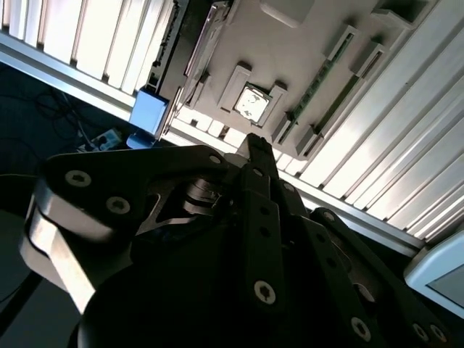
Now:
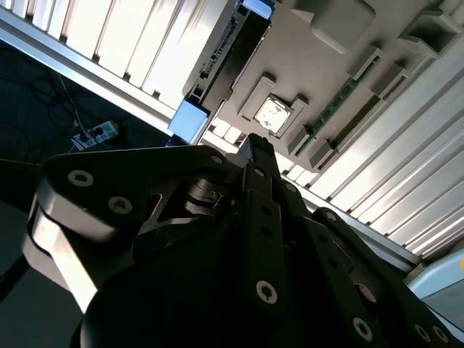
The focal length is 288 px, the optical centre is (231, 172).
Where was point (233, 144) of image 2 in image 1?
[218, 138]
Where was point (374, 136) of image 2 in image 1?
[361, 117]
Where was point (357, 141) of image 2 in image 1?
[344, 124]
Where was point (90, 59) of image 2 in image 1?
[68, 64]
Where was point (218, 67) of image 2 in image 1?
[169, 53]
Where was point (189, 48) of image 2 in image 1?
hidden
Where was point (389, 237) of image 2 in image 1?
[389, 222]
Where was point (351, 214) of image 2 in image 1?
[346, 201]
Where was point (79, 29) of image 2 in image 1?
[54, 35]
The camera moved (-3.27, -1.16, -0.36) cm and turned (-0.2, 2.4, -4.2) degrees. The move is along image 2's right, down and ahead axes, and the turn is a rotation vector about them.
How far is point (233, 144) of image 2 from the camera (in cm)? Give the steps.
In image 1: (218, 138)
Lens distortion: small
With the camera's turn undone = (218, 138) rotated by (0.2, -2.4, 4.2) degrees = (208, 136)
Disparity in x = 208 − 233 = -25 px
Pixels from centre = 208 − 231 = -23 px
Depth = (focal length × move right − pixels from centre × move ahead) ÷ disparity = (288 × (-3.27) − (-23) × (-0.36)) ÷ (-25) = (-941.76 − 8.28) ÷ (-25) = -950.04 ÷ (-25) = 38.0 cm
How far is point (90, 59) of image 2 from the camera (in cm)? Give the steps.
In image 1: (68, 64)
Lens distortion: small
With the camera's turn undone = (68, 64) rotated by (0.2, -2.4, 4.2) degrees = (60, 48)
Disparity in x = 60 − 90 = -30 px
Pixels from centre = 60 − 231 = -171 px
Depth = (focal length × move right − pixels from centre × move ahead) ÷ disparity = (288 × (-3.27) − (-171) × (-0.36)) ÷ (-30) = (-941.76 − 61.56) ÷ (-30) = -1003.32 ÷ (-30) = 33.4 cm
